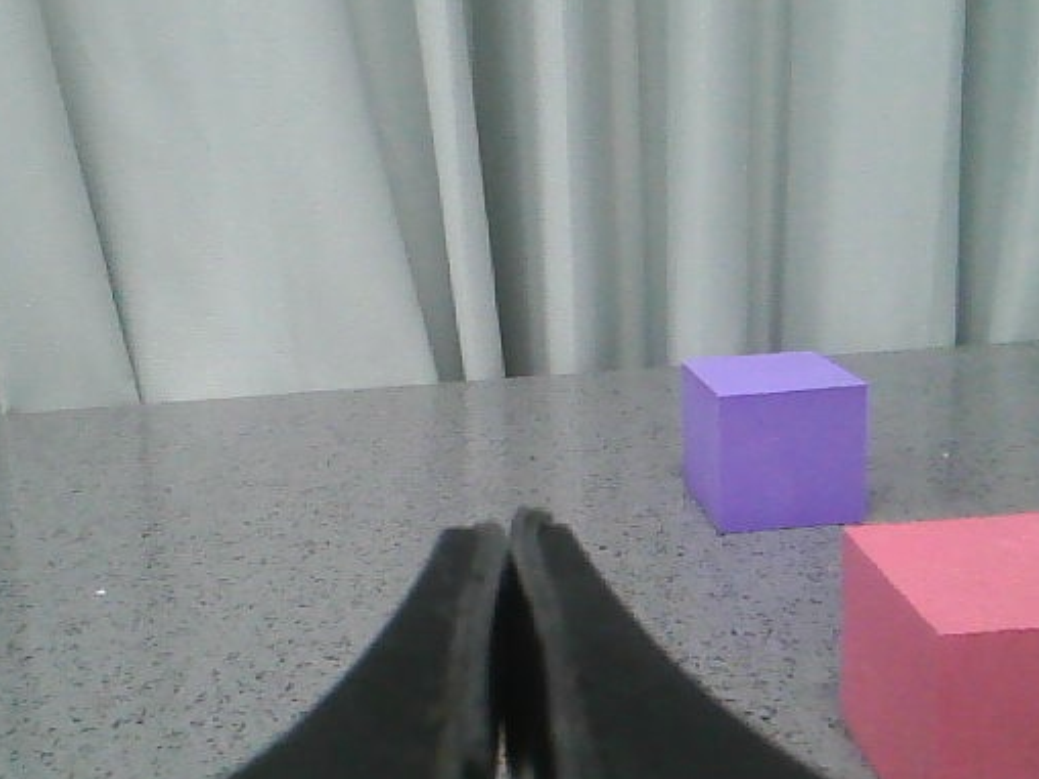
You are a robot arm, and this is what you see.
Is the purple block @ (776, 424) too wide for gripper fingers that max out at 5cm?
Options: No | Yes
Yes
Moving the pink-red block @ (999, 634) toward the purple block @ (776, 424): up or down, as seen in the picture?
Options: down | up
up
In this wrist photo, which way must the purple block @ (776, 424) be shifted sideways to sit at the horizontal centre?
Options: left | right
left
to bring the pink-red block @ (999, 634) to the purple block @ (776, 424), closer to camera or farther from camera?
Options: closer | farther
farther
